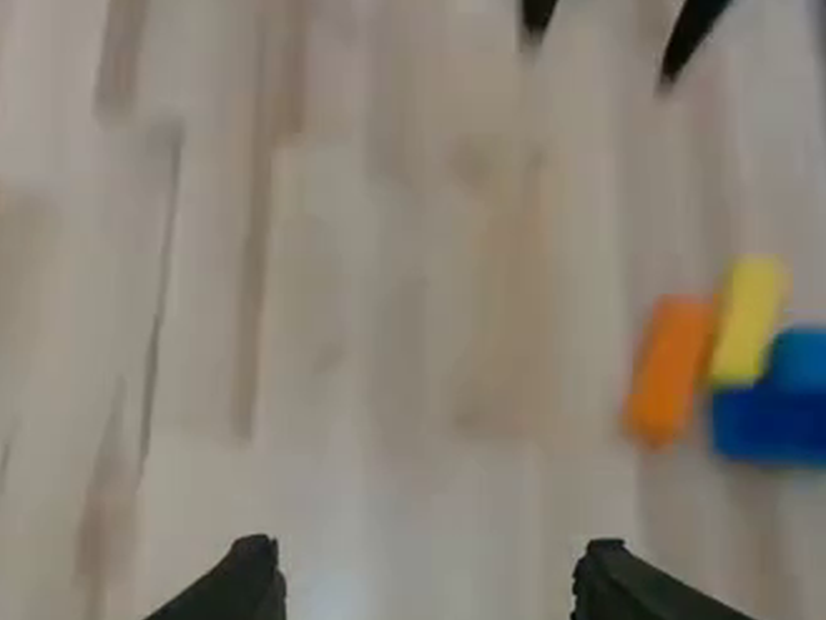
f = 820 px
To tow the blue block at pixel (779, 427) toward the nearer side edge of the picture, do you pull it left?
No.
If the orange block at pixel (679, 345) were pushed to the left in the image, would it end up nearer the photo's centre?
Yes.
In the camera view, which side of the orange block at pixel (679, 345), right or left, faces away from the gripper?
Right.
